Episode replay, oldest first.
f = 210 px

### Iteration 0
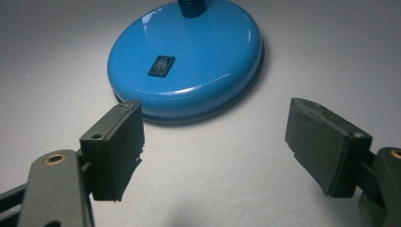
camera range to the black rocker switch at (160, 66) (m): 0.160

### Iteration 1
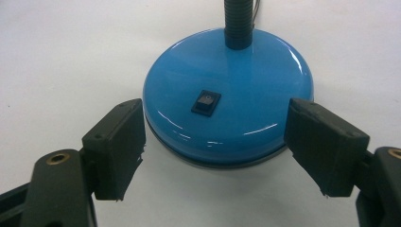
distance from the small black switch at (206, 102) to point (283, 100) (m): 0.054
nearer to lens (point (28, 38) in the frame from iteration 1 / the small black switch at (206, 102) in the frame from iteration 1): small black switch at (206, 102) in the frame from iteration 1
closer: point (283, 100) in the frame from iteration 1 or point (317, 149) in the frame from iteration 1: point (317, 149) in the frame from iteration 1
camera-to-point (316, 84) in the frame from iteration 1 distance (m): 0.179
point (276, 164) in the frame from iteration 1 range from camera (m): 0.143
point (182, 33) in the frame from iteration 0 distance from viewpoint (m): 0.179
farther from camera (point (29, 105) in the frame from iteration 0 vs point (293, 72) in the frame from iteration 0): point (29, 105) in the frame from iteration 0
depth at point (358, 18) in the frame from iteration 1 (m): 0.226
